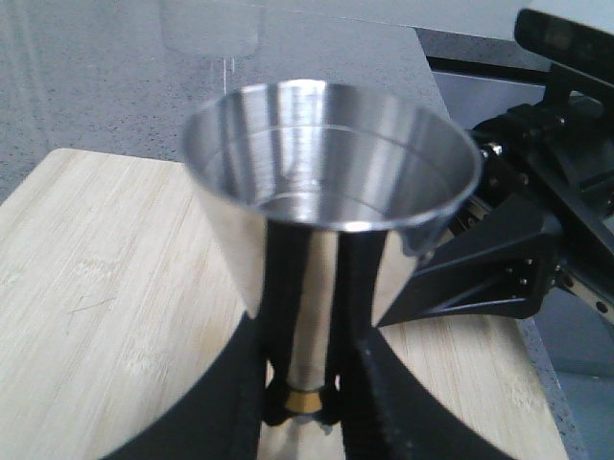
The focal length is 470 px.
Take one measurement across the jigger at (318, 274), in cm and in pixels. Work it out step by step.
Physical span ≈ 6.9 cm
Edge pixels: (317, 80), (320, 422)
Apparent span = √((320 - 317)² + (422 - 80)²) = 342 px
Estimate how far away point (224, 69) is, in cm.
49.1
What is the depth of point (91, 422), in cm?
17.4
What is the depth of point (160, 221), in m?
0.264
